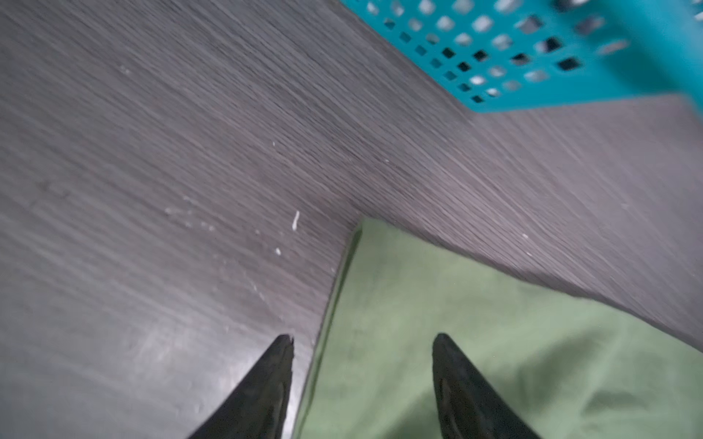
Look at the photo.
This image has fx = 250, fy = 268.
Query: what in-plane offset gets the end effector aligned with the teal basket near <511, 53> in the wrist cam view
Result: right by 6.7 cm and up by 9.7 cm
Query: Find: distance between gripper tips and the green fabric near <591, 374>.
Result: 21.5 cm
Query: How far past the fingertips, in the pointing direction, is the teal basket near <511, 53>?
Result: 6.0 cm
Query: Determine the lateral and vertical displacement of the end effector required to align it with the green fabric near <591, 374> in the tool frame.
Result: right by 18.2 cm and down by 10.2 cm
